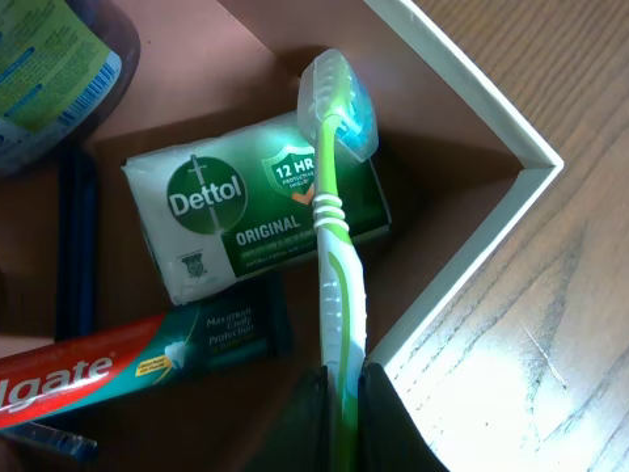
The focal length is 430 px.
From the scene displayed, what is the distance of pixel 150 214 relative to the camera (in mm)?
147

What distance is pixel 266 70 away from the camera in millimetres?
181

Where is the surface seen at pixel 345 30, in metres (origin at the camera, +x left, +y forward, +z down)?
(-0.009, 0.127, -0.062)

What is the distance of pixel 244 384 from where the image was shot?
180 millimetres

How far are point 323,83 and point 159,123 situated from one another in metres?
0.078

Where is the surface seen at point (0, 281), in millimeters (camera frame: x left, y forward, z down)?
(122, 169, 18)

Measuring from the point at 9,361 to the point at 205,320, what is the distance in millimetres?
59

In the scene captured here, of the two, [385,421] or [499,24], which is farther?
[499,24]

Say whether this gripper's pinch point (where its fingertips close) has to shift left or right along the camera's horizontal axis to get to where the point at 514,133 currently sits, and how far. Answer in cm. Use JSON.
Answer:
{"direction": "right", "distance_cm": 4.8}

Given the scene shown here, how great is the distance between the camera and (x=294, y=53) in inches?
6.54

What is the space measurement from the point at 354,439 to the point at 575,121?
19.4cm

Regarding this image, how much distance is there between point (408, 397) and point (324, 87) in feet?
0.452

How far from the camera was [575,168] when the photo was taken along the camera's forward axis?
0.199m

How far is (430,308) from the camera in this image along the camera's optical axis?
101 millimetres

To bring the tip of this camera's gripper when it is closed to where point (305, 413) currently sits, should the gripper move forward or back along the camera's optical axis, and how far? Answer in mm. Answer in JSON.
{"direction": "back", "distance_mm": 25}

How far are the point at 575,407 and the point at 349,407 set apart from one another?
0.179 m

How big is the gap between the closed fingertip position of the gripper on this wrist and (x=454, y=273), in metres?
0.040

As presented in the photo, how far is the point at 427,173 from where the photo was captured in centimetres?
17.1

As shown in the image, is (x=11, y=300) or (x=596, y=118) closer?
(x=11, y=300)

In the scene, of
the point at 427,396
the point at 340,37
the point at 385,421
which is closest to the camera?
the point at 385,421

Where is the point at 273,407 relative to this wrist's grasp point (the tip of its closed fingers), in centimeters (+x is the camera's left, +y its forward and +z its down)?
(2.1, 8.5, 3.8)

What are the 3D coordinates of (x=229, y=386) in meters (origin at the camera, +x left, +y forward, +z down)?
(0.035, 0.180, 0.063)

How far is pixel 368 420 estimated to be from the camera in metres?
0.068

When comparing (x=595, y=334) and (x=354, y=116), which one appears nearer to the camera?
(x=354, y=116)

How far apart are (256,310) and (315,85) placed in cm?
8.2

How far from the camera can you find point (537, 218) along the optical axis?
0.197m

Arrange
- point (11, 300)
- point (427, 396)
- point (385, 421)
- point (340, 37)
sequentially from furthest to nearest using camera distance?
point (427, 396), point (11, 300), point (340, 37), point (385, 421)
